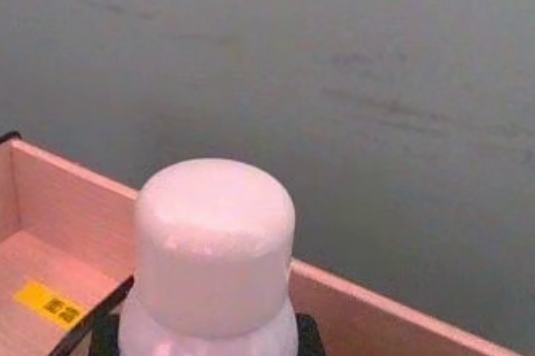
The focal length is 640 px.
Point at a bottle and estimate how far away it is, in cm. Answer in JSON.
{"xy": [205, 324], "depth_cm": 12.8}
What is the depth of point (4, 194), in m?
0.316
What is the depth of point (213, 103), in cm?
34.8
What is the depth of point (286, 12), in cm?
30.0
